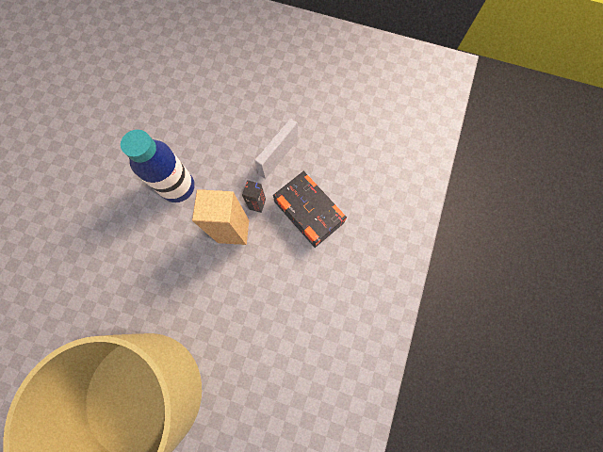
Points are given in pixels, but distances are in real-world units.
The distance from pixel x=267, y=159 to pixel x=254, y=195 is 2.1 in.
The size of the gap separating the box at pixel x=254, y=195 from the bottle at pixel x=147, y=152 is 3.1 in.
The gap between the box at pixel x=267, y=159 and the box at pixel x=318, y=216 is 1.3 in.
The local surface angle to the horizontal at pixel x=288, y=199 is 0 degrees.
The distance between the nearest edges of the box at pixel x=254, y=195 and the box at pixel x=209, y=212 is 0.5 in.
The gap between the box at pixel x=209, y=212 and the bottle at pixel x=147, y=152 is 2.1 in.
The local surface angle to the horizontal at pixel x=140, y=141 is 0 degrees.
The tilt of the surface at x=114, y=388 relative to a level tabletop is 0 degrees.
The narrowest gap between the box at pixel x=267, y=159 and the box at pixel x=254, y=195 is 1.1 in.
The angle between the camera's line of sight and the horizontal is 75 degrees.
